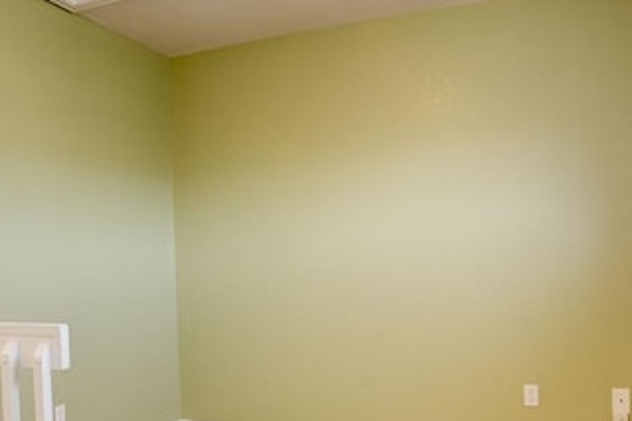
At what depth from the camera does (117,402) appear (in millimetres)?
3287

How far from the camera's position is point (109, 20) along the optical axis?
3.39 meters

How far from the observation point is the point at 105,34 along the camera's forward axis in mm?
3493

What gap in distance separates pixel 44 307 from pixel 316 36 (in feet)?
7.22

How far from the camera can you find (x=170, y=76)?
407cm

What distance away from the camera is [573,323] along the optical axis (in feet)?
10.5

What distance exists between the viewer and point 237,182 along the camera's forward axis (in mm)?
3848

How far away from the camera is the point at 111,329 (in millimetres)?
3309

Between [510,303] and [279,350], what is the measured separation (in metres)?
1.36

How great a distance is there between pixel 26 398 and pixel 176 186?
67.0 inches

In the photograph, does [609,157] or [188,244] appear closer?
[609,157]

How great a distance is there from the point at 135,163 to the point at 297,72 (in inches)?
44.5

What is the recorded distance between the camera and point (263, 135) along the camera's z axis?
3.82 metres

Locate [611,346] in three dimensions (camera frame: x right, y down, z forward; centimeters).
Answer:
(146, 69, 313)

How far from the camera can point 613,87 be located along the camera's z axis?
323 cm

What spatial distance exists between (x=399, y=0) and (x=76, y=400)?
8.91 feet

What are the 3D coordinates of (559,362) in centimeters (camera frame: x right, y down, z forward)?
(124, 79, 319)

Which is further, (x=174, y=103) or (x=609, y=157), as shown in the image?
(x=174, y=103)

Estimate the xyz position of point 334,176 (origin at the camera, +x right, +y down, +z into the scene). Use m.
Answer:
(0.10, -0.19, 3.65)

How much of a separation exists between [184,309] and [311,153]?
1312 mm
